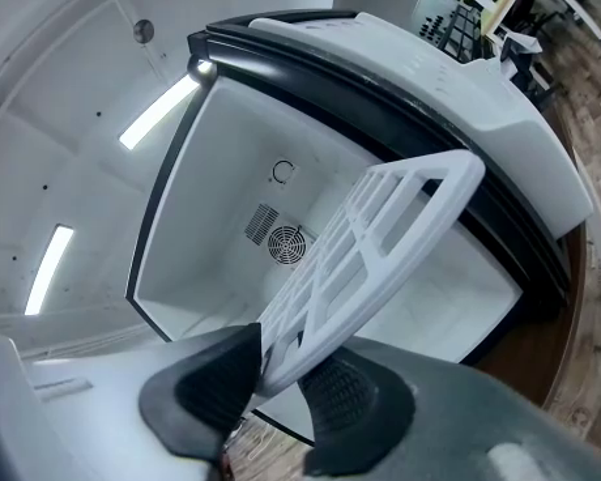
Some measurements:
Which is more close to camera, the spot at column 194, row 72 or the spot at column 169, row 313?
Comparing how far the spot at column 194, row 72 and the spot at column 169, row 313 are from the camera, the nearer is the spot at column 194, row 72.

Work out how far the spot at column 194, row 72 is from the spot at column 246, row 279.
The 3D distance between the spot at column 194, row 72 and the spot at column 246, row 279 comes to 39.7 cm.

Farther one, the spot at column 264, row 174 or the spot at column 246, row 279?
Between the spot at column 264, row 174 and the spot at column 246, row 279, the object deeper in the scene is the spot at column 246, row 279.

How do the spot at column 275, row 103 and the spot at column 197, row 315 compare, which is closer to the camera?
Comparing the spot at column 275, row 103 and the spot at column 197, row 315, the smaller distance from the camera belongs to the spot at column 275, row 103.

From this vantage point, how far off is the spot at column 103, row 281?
Relative to the camera, the spot at column 103, row 281 sits at a depth of 220.7 cm.

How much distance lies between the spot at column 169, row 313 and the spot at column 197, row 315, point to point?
The spot at column 169, row 313 and the spot at column 197, row 315 are 5.3 cm apart.

